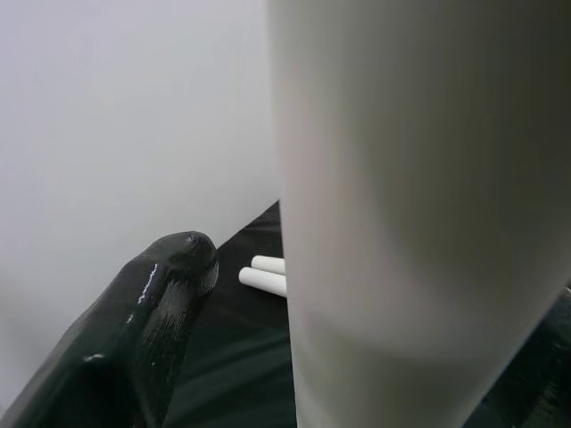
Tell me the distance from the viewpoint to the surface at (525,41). Roughly 2.7in.
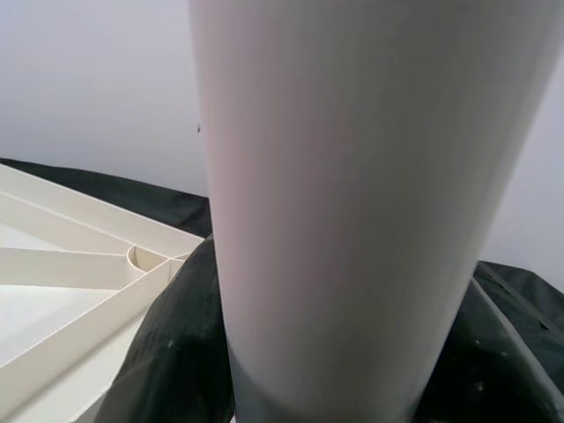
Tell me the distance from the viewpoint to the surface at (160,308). Roughly 2.4in.
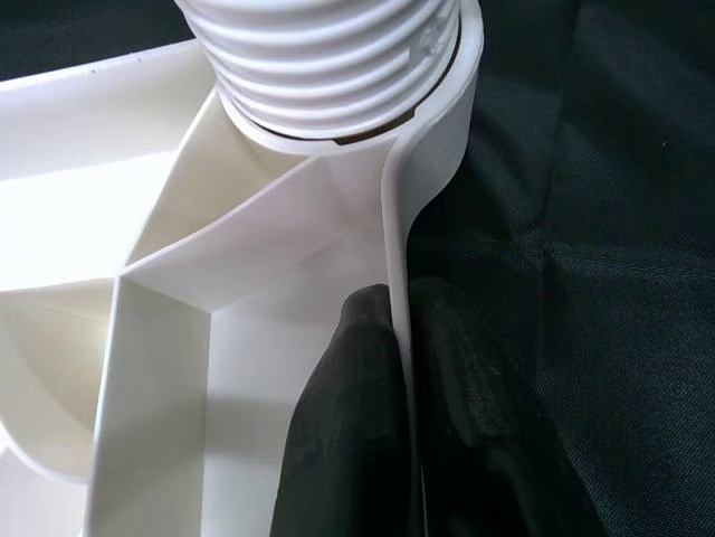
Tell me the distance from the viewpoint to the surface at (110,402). Roughly 3.9in.
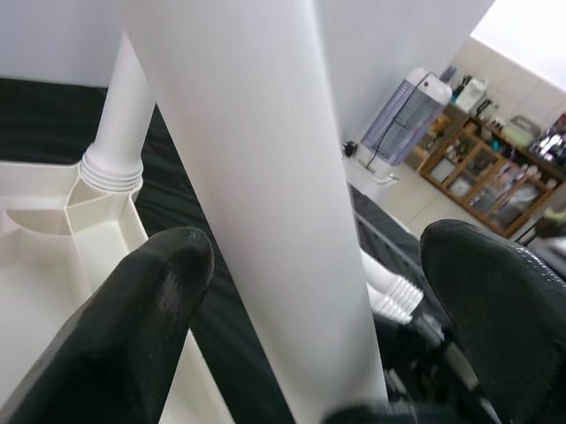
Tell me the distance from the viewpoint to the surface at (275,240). Roughly 3.3in.
